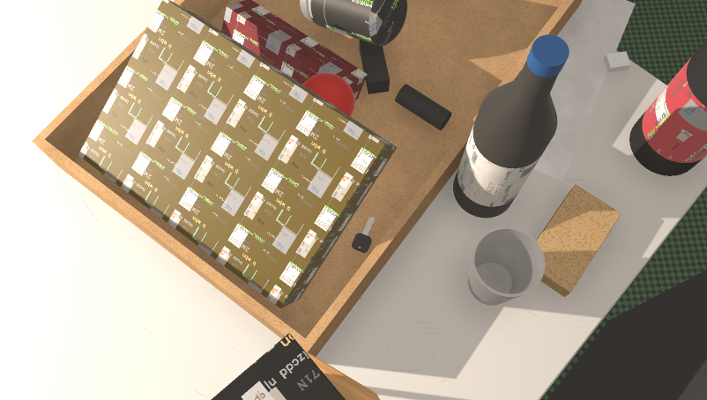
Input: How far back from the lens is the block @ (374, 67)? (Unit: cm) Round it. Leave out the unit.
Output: 84
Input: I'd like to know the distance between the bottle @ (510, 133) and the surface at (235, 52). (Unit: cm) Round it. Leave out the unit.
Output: 31
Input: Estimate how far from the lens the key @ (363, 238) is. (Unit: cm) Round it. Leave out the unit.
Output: 78
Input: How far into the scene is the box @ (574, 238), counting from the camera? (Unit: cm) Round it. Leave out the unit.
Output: 76
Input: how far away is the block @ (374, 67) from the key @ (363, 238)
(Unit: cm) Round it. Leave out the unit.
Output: 22
